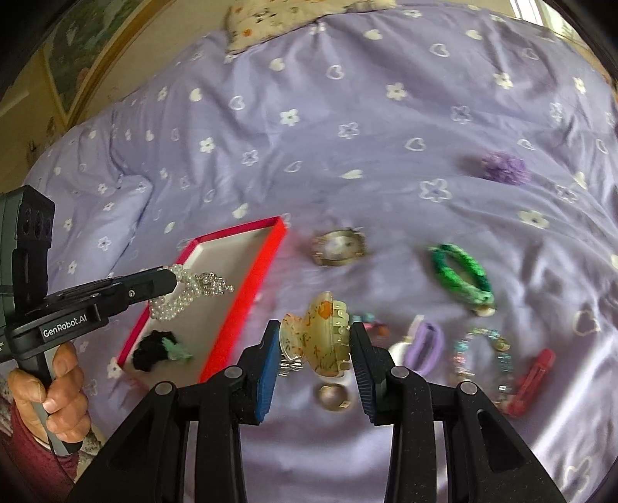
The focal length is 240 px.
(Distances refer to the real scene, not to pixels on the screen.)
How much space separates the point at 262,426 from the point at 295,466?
4.7 cm

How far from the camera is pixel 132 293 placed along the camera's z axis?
5.18 inches

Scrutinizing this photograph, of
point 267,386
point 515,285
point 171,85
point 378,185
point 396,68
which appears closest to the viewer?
point 267,386

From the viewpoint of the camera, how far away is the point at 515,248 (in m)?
0.176

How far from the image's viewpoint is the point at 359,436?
122mm

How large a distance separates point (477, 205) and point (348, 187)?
0.193 m

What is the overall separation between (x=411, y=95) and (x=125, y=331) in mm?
723

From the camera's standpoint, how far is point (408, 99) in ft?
1.266

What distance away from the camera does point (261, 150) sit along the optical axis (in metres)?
0.528

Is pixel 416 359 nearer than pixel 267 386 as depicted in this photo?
No

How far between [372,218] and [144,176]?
829mm

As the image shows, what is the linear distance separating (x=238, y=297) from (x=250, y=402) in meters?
0.188

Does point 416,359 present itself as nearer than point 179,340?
Yes

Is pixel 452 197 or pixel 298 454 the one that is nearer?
pixel 298 454

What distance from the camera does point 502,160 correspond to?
0.782 ft

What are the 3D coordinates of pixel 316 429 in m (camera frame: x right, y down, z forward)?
(0.005, 0.128, 0.137)

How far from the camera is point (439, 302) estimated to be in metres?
0.186

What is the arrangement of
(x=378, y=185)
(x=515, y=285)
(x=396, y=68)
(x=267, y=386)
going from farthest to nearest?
(x=396, y=68), (x=378, y=185), (x=515, y=285), (x=267, y=386)

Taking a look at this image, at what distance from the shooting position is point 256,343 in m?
0.227

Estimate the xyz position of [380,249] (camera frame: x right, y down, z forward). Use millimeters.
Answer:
(78, -2, 255)

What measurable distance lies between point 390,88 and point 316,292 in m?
0.441

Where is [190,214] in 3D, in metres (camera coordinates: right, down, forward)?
(-0.306, -0.100, 0.558)

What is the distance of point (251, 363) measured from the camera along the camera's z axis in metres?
0.082
